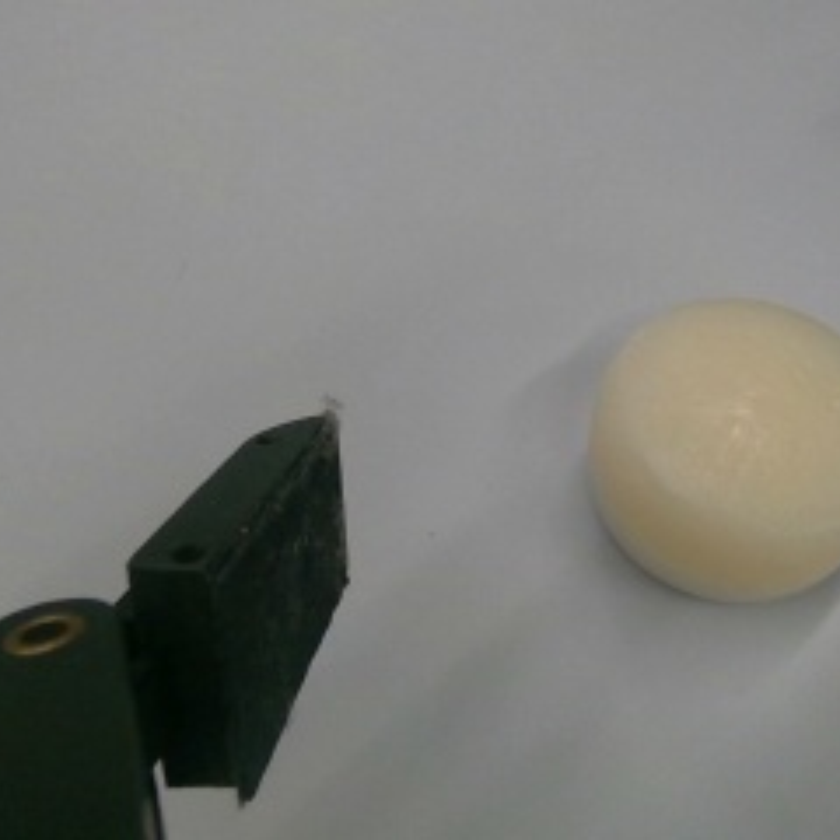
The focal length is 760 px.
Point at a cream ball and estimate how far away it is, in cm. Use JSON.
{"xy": [736, 449], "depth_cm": 14.9}
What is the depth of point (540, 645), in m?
0.16
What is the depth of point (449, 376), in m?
0.20
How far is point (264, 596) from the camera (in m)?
0.08
